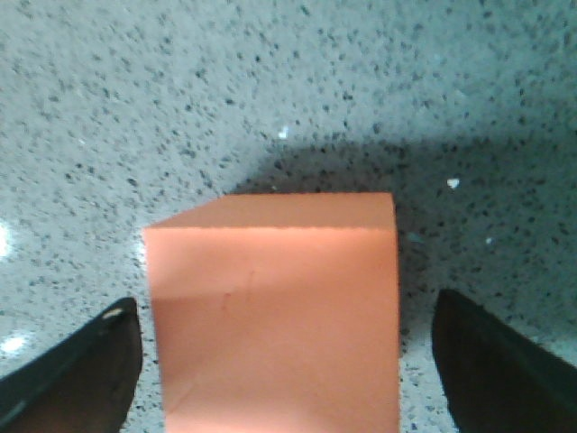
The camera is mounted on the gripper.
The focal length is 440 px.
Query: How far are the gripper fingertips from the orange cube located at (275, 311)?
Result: 1.7 cm away.
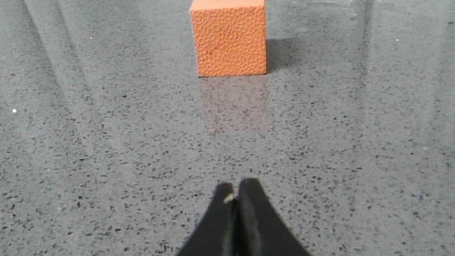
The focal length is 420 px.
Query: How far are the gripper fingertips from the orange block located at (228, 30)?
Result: 23.7 cm away.
